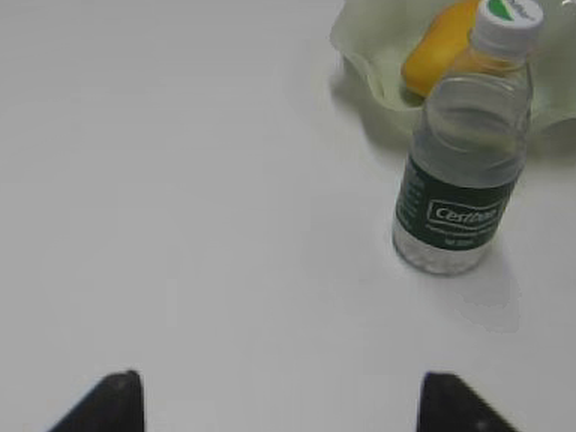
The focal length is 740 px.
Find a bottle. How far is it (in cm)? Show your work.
Position in the image: (467, 153)
Endpoints: (422, 119), (525, 146)
Size in the image = sqrt((525 - 422)**2 + (146 - 119)**2) = 106 px
True size ~ 5.6 cm
Distance from the camera = focal length * true size / size in the image = 740 * 5.6 / 106 = 39.1 cm
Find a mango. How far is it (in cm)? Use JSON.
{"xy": [444, 41], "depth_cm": 55.1}
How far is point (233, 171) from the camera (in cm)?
51.0
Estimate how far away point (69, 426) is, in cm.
9.7
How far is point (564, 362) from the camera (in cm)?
41.6
